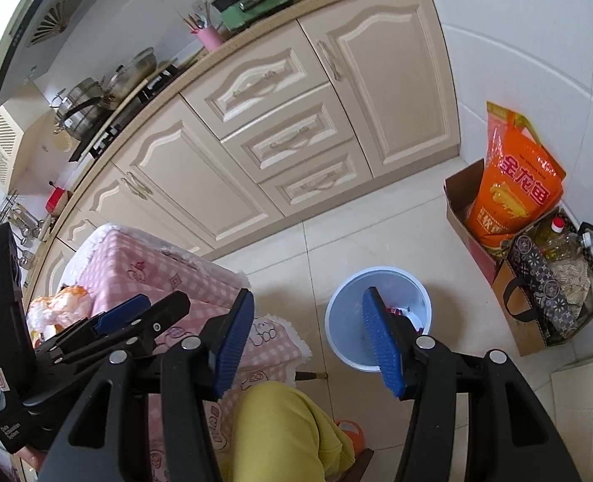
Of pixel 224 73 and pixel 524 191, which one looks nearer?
pixel 524 191

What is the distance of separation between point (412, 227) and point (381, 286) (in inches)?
13.89

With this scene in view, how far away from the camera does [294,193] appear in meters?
1.007

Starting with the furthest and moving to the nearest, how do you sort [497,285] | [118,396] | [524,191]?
[497,285] > [524,191] > [118,396]

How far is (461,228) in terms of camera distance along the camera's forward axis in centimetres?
63.6

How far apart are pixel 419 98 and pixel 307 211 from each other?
0.641 meters

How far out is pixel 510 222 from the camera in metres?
0.508

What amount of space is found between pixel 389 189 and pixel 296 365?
2.635ft

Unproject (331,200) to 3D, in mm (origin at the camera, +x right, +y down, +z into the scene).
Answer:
(146, -169, 1057)

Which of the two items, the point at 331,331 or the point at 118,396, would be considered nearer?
the point at 118,396

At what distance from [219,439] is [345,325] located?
437 mm

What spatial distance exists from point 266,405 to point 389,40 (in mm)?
893

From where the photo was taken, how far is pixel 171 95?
24.68 inches

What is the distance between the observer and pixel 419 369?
6.9 centimetres

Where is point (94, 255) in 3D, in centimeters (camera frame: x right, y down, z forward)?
(-36.7, 3.2, 36.2)

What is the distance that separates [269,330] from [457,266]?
64.5 centimetres

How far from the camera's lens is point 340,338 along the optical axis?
0.596 metres

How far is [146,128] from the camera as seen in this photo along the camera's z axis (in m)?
0.699

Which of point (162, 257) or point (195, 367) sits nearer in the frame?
point (195, 367)

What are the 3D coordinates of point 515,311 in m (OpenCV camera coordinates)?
(0.415, 0.142, 0.347)

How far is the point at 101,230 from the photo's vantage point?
40.1cm

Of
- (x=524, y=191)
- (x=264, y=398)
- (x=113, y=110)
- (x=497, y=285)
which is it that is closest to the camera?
(x=264, y=398)

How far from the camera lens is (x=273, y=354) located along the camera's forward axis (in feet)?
1.396
